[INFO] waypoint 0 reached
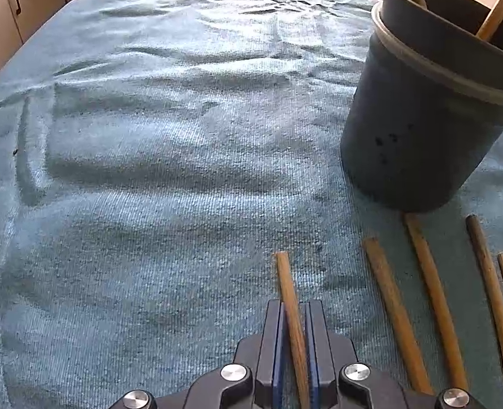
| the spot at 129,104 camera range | 0.19 m |
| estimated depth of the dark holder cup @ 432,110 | 0.10 m |
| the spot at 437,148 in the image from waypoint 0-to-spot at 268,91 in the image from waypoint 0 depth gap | 0.09 m |
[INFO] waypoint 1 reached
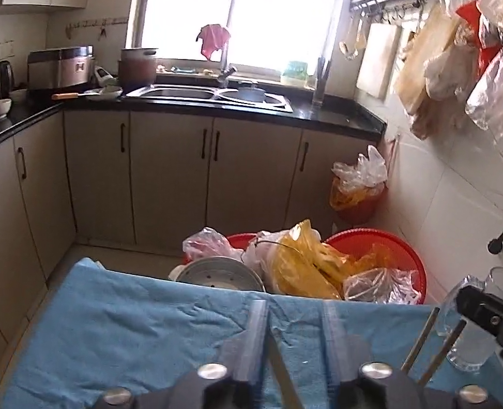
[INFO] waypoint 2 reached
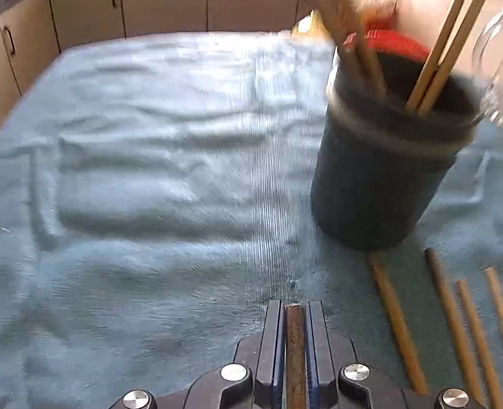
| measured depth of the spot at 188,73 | 0.32 m |
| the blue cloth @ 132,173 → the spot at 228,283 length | 0.11 m |
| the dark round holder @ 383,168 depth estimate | 0.14 m |
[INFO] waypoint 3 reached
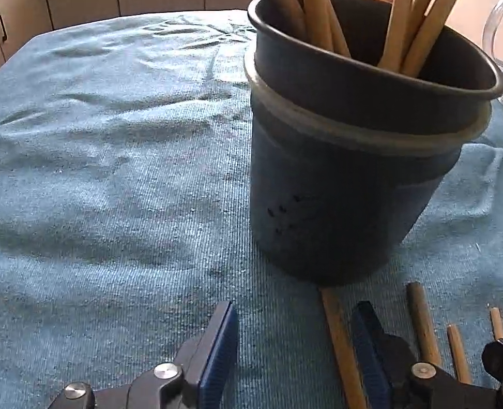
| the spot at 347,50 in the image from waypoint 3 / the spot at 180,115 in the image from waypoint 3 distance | 0.13 m |
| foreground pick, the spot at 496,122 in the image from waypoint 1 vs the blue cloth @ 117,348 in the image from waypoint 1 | The blue cloth @ 117,348 in the image from waypoint 1 |
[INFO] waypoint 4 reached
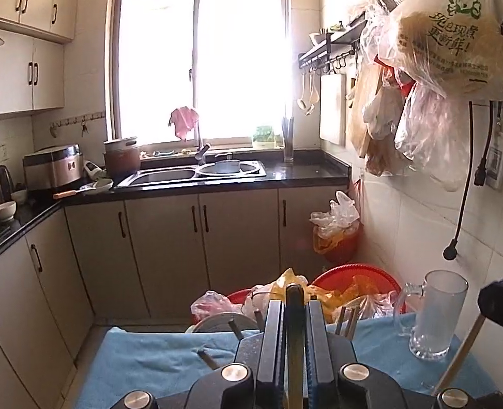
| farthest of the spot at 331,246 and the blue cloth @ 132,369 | The spot at 331,246 |
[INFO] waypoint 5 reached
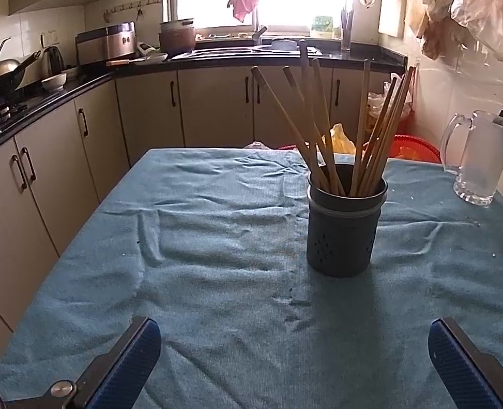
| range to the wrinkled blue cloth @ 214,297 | 0.32 m |
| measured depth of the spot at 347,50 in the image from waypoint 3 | 0.11 m |
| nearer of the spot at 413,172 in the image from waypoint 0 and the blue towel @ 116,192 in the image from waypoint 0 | The spot at 413,172 in the image from waypoint 0 |
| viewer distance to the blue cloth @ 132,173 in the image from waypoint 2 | 0.22 m |
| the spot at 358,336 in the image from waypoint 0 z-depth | 0.12 m |
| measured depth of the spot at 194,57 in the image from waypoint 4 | 1.85 m |
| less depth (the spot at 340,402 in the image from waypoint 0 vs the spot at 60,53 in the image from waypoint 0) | The spot at 340,402 in the image from waypoint 0 |
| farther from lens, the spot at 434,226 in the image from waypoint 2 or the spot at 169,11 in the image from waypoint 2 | The spot at 169,11 in the image from waypoint 2 |
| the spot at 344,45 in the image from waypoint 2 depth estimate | 0.14 m |
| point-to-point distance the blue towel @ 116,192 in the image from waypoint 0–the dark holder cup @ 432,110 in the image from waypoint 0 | 0.15 m |
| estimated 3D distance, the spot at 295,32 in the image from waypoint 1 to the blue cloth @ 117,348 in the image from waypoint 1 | 1.79 m |
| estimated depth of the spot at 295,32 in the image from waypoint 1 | 1.64 m |
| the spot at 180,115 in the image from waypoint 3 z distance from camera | 0.20 m |
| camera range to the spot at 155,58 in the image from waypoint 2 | 0.34 m |
